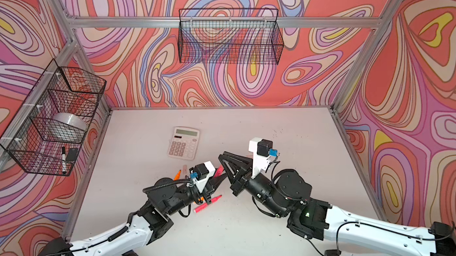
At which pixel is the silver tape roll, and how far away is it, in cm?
(79, 121), 74.7 cm
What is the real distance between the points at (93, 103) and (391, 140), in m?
1.078
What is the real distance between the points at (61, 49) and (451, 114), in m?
1.288
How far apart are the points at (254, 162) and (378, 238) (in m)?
0.276
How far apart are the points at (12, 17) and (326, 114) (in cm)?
131.0
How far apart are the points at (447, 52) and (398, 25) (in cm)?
26.0
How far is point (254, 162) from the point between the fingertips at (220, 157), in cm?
11.3
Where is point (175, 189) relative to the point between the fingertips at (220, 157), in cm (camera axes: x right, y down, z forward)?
-11.3, 7.2, -5.9
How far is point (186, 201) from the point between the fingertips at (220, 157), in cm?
15.1
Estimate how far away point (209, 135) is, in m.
1.119
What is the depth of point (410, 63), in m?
0.817
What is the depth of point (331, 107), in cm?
128.6
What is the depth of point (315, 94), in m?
1.245
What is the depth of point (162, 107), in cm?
126.1
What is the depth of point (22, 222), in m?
0.703
